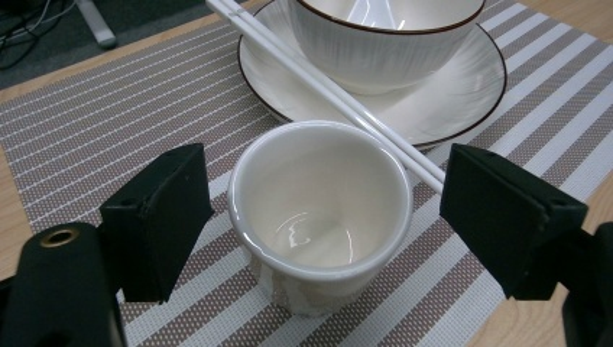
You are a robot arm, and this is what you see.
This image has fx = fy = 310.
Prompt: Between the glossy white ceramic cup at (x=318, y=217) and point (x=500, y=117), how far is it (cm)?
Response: 15.7 centimeters.

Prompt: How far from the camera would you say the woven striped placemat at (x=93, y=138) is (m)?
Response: 0.209 meters.

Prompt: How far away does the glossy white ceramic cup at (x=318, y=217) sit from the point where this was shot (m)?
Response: 0.179 meters.

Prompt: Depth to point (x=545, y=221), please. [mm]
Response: 67 millimeters.

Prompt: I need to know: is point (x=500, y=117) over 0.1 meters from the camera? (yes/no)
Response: Yes.

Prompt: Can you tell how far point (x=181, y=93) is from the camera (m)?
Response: 0.235 meters.

